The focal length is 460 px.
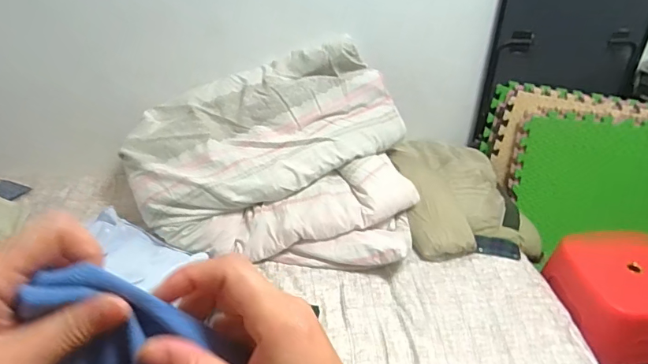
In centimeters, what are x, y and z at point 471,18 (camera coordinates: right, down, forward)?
(47.3, -52.3, 148.4)

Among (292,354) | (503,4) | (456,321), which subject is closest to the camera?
(292,354)

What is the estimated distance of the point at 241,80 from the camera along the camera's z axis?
54.71 inches

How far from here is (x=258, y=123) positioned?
1.352 metres

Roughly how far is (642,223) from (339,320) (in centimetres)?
103.4

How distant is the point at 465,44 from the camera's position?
1528 millimetres

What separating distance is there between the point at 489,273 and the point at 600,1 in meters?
0.905

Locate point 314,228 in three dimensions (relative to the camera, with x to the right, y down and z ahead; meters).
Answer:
(-0.024, 0.124, 1.252)

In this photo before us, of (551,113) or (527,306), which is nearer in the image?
(527,306)

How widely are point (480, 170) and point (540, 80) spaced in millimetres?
374

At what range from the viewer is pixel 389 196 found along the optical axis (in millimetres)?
1278

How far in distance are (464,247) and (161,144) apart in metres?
0.893

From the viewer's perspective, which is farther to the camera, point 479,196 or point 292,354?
point 479,196

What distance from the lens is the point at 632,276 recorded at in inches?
45.76

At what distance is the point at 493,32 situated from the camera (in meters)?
1.485

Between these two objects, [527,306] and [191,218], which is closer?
[527,306]

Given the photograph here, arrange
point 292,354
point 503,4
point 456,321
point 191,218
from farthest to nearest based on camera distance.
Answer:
1. point 503,4
2. point 191,218
3. point 456,321
4. point 292,354

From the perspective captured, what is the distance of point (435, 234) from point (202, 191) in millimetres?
646

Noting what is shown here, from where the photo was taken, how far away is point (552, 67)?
151.5 cm

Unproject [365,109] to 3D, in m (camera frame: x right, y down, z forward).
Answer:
(0.127, -0.223, 1.420)

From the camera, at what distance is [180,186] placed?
1.257 meters

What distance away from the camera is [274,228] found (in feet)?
4.133

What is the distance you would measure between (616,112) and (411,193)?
73.7cm
